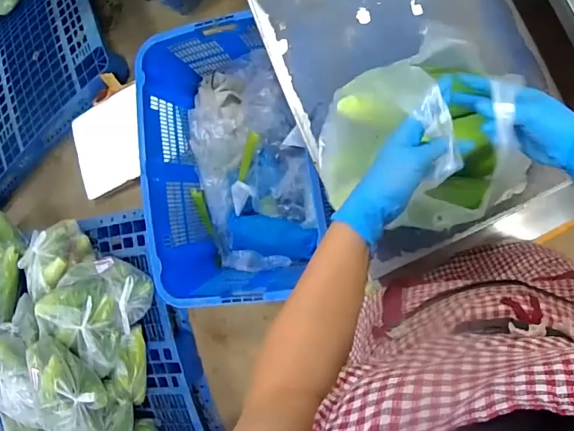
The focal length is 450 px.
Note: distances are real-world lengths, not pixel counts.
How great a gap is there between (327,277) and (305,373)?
0.291 ft

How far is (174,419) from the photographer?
1.390m

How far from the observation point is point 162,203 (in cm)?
116.8

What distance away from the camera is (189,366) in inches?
57.16

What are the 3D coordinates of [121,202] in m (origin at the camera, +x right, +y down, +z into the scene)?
(-0.601, -0.037, 1.544)

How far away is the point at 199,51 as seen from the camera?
4.237 feet

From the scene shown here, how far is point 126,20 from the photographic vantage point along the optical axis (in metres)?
1.548

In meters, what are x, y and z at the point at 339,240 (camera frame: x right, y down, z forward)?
(0.049, 0.023, 0.423)

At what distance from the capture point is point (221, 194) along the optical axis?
53.01 inches

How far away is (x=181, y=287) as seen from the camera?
1212 mm

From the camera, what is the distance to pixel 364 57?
2.452 feet

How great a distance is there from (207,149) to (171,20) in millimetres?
643

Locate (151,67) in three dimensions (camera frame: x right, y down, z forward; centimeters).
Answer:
(-39.2, -38.3, 116.1)

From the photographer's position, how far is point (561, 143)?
372 mm
